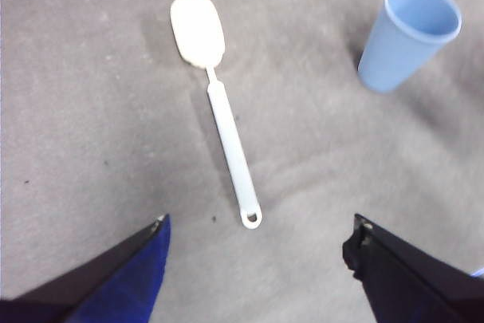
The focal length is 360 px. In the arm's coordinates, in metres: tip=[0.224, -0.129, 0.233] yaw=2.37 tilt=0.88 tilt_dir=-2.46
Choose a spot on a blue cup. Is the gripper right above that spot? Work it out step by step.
Blue cup: pixel (419, 18)
Going straight down, the gripper lands at: (229, 305)
Error right in the picture ≈ 0.204 m
Error up in the picture ≈ 0.300 m
Picture right, in the arm's axes = (cos(yaw), sin(yaw)) = (cos(2.37), sin(2.37)) = (-0.717, 0.697)
Picture up, in the arm's axes = (-sin(yaw), cos(yaw)) = (-0.697, -0.717)
Move = error right × picture right + error up × picture up = 0.204 × (-0.717, 0.697) + 0.300 × (-0.697, -0.717) = (-0.355, -0.073) m
Target = tip + move = (0.224, -0.129) + (-0.355, -0.073) = (-0.131, -0.202) m
Distance to move = √((-0.355)² + (-0.073)²) = 0.362 m
Lined up (within 0.02 m)? 0.362 ≥ 0.02, so no
